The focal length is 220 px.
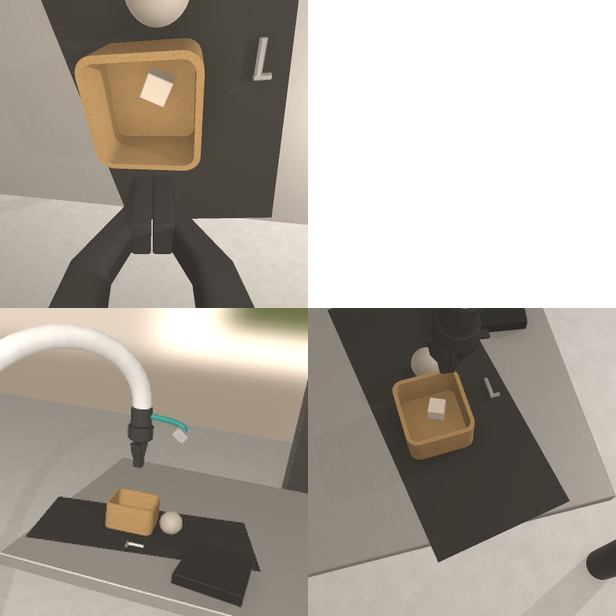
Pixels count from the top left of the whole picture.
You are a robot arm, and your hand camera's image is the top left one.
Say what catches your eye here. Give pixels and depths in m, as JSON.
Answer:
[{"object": "hex key", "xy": [260, 61], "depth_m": 0.231}, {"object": "cube", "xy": [157, 87], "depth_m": 0.237}, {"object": "bin", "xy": [136, 119], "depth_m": 0.296}]

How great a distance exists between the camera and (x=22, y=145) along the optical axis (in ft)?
1.176

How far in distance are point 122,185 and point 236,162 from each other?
7.41 inches

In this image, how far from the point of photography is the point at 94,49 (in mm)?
255

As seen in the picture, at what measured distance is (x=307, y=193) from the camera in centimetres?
32.8

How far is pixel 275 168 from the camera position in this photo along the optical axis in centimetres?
31.2

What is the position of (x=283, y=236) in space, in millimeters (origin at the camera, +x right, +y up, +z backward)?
(750, -476, -1274)

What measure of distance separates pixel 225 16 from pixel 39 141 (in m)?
0.309

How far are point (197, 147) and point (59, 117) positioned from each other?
0.207 metres

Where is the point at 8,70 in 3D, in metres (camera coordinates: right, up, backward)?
(-0.191, 0.110, -0.286)

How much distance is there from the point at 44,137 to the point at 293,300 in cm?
212.5

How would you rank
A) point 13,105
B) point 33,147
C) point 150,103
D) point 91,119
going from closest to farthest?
1. point 91,119
2. point 150,103
3. point 13,105
4. point 33,147

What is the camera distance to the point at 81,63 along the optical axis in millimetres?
198

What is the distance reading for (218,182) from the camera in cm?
34.1

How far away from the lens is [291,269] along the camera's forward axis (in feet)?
4.742

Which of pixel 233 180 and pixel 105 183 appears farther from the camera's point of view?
pixel 105 183

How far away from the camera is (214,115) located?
280 mm

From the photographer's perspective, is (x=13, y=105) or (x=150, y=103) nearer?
(x=150, y=103)
